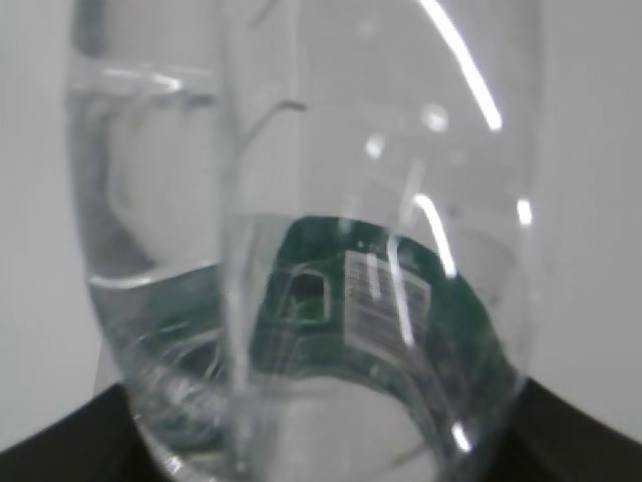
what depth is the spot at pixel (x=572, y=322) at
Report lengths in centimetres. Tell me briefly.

Roughly 29.2 cm.

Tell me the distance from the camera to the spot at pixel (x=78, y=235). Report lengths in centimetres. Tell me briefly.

39.8 cm, roughly.

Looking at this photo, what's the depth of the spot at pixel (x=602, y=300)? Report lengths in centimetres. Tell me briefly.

Roughly 28.7 cm.

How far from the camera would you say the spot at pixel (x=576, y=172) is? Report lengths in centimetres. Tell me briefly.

29.8 cm from the camera.

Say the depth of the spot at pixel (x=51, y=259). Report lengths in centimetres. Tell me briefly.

The spot at pixel (x=51, y=259) sits about 36.3 cm away.

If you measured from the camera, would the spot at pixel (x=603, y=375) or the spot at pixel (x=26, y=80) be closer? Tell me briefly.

The nearer one is the spot at pixel (x=603, y=375).

